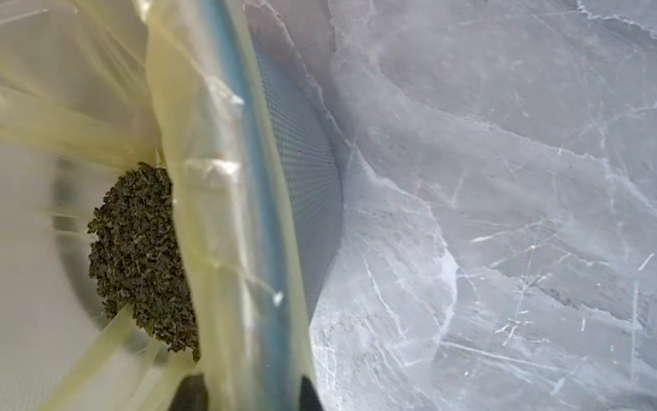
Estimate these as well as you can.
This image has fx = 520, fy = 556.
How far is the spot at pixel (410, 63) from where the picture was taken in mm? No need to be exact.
347 mm
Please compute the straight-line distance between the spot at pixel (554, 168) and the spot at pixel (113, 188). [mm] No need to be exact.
265 mm
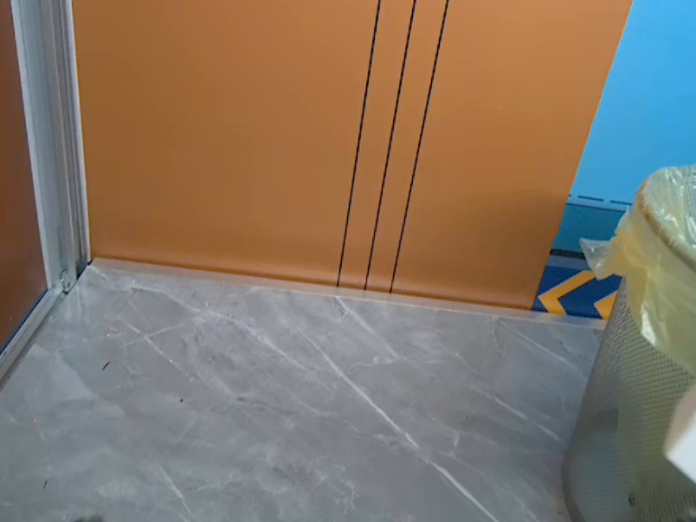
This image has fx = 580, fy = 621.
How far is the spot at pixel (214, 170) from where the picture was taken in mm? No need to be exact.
714 mm
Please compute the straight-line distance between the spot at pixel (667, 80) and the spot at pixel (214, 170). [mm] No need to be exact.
548 mm
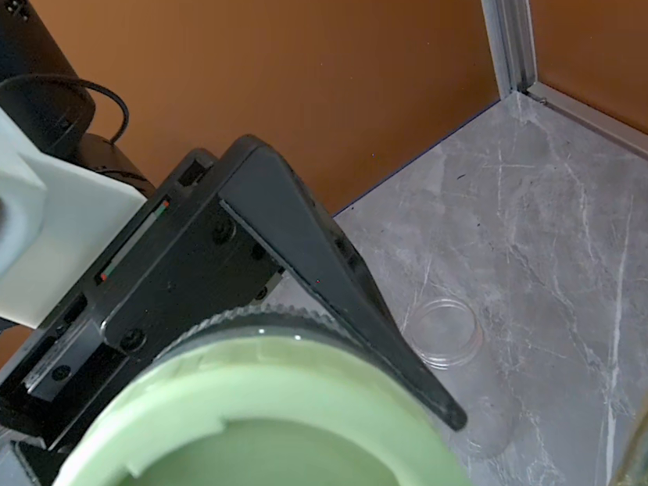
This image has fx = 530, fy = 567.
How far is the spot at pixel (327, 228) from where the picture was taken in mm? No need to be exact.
148 mm
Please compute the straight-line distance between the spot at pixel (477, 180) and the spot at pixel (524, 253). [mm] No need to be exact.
135 mm
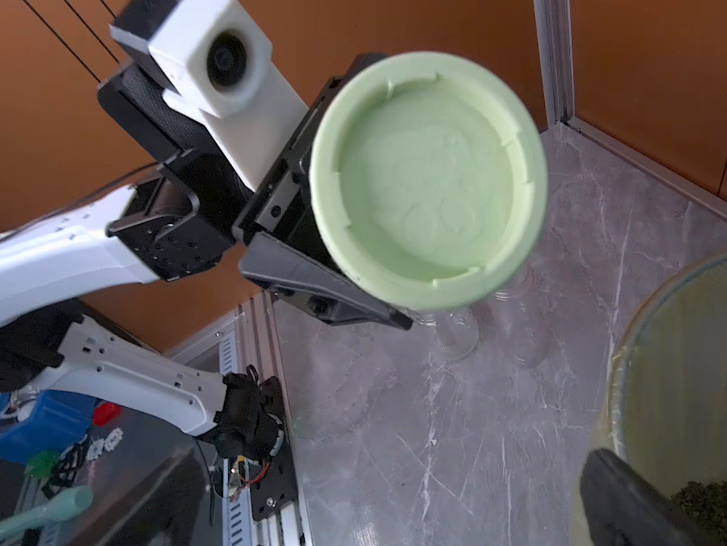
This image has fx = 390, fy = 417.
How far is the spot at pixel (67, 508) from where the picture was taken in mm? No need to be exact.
706 mm
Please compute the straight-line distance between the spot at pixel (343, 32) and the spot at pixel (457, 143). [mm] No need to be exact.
576 mm
